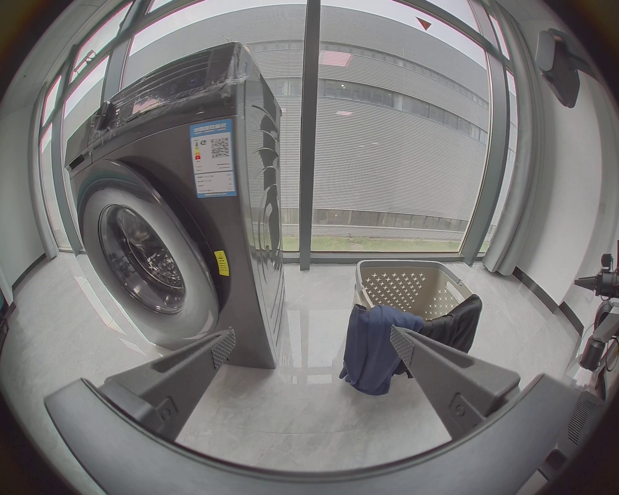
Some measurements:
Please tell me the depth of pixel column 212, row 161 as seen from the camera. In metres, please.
I'd estimate 0.202 m.
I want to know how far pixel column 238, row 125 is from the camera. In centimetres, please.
18.7 cm.
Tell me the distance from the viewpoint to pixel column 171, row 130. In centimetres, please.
About 17.1 cm.
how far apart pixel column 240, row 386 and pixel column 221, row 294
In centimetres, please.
I'd say 40.7 cm.
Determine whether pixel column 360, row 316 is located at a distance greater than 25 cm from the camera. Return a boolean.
true
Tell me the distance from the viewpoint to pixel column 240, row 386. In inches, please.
The camera is 17.7 in from pixel column 240, row 386.
